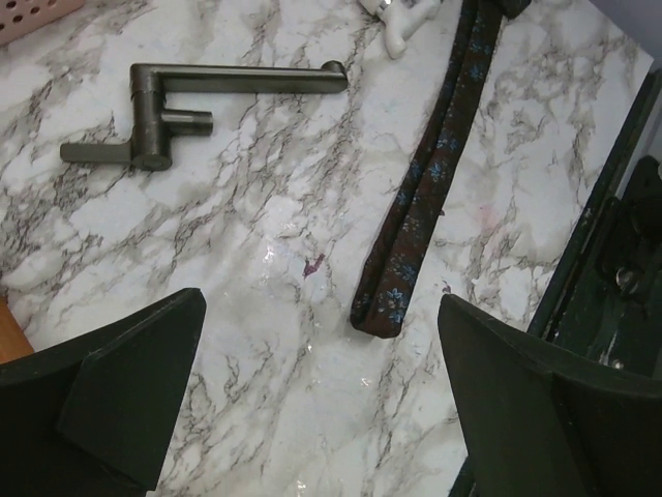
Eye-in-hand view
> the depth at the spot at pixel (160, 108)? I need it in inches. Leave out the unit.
13.0
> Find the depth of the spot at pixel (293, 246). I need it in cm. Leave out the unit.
35.4
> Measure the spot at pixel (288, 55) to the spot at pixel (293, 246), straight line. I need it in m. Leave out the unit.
0.200
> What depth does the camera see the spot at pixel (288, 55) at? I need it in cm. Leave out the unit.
40.5
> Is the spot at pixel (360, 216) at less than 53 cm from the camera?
yes
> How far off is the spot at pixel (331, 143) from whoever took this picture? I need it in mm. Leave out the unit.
393
